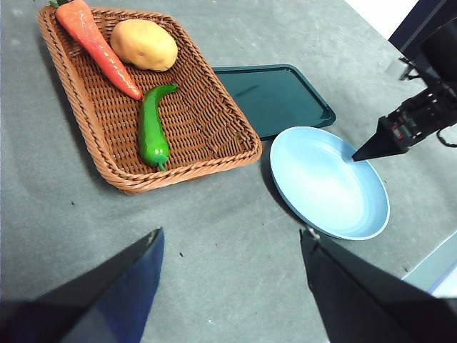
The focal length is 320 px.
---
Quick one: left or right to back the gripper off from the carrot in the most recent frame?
right
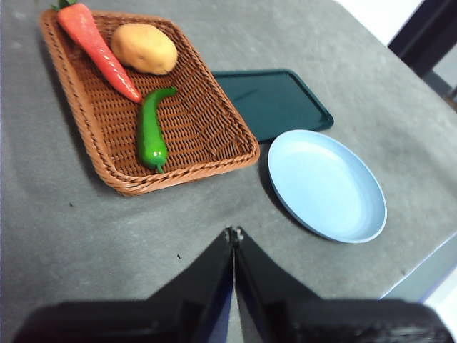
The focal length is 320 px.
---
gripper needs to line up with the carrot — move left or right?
left
